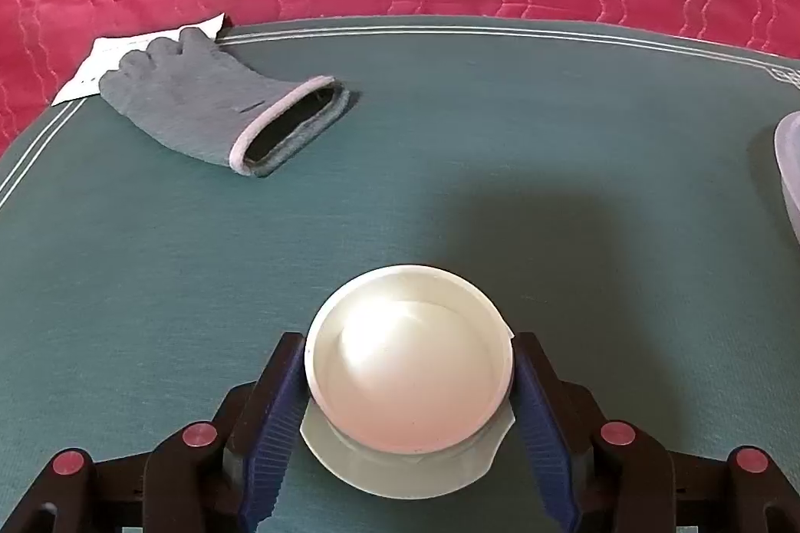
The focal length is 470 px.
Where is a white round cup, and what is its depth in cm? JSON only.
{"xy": [407, 360], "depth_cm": 10.7}
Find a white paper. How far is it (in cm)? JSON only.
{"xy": [104, 55], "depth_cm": 34.2}
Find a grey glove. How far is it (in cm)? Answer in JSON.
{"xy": [186, 93], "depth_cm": 26.0}
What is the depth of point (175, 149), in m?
0.235
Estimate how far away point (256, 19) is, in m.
0.384
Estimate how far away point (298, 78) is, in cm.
30.5
